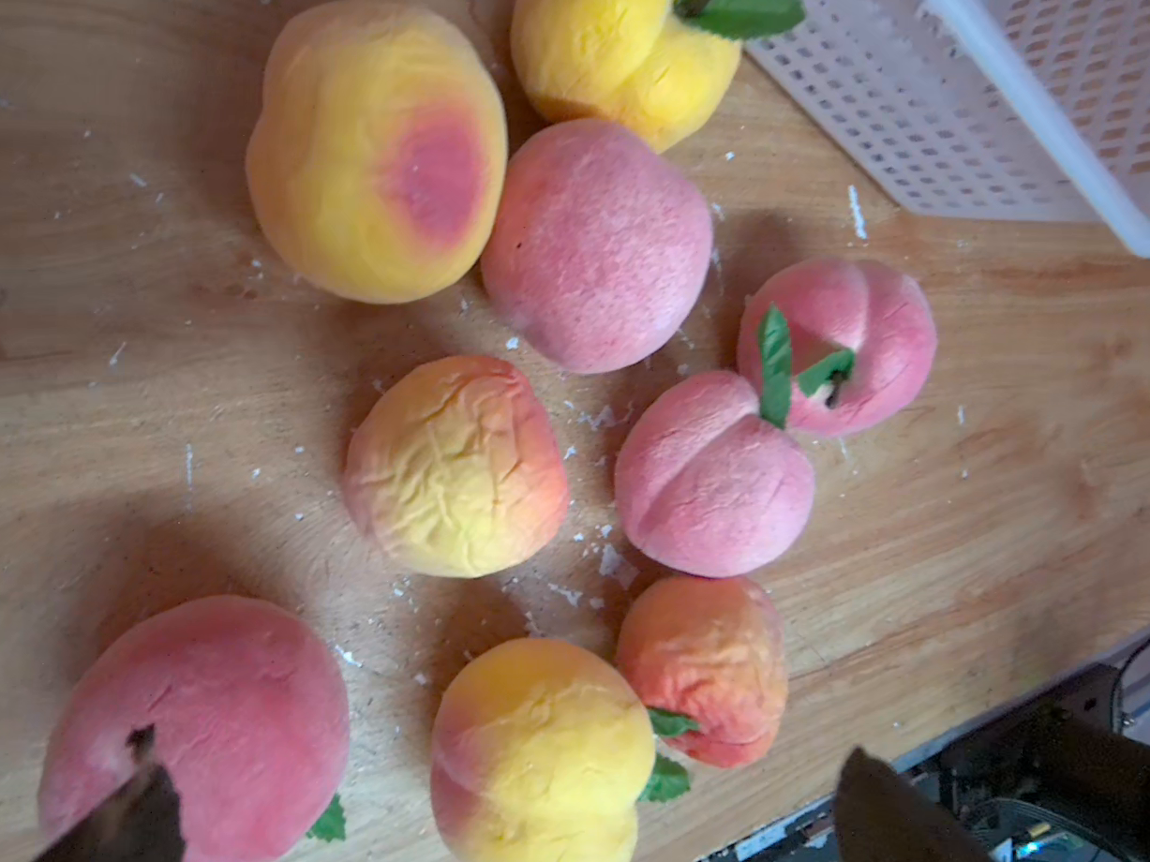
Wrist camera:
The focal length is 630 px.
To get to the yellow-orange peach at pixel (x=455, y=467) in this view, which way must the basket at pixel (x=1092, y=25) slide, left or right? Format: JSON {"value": "left"}
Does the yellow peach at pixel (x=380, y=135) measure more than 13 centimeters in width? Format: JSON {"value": false}
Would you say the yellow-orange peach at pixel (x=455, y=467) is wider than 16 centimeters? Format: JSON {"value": false}
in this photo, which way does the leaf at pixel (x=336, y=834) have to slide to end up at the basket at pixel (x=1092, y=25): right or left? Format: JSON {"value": "right"}
